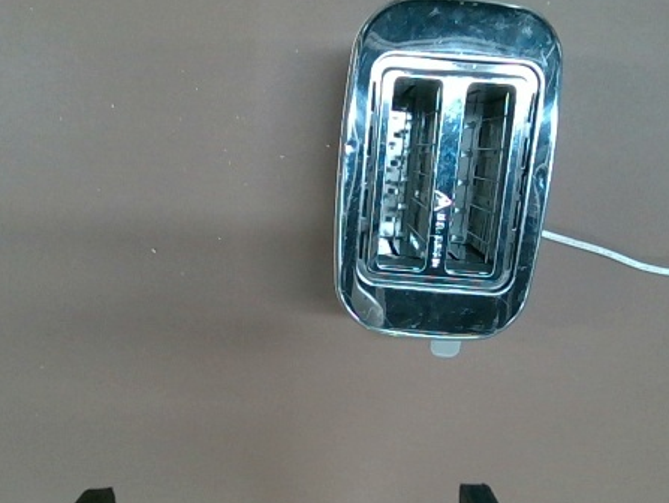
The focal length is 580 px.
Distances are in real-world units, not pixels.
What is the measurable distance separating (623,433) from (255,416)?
1.383 feet

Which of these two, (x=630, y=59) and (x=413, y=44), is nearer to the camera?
(x=413, y=44)

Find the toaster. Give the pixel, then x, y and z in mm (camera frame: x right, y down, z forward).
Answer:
(446, 231), at (83, -15, 431)

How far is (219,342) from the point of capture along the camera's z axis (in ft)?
2.10

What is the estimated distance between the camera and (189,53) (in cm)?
58.8

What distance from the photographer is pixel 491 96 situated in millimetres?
455

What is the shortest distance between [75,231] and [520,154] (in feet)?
1.51

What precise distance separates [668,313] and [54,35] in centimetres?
70.4

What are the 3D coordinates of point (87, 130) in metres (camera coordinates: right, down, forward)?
(-0.256, -0.125, 0.602)

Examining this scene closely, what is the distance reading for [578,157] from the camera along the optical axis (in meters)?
0.60

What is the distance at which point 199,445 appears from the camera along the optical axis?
663 mm

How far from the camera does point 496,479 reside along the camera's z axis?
664 mm

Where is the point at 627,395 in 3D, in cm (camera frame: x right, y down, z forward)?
(32.9, 16.2, 64.3)

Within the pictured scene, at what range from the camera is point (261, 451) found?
66.3 centimetres

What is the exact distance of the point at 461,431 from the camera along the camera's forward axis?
65.4cm

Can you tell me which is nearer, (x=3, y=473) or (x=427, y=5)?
(x=427, y=5)

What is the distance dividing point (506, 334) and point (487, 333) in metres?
0.20

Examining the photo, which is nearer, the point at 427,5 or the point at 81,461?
the point at 427,5
